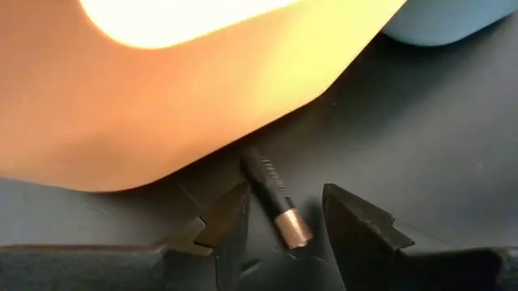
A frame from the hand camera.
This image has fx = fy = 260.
Prompt: Robot, how far are your fingertips from the dark battery located at (267, 188)? Tell me briefly.
Response: Approximately 1.3 centimetres.

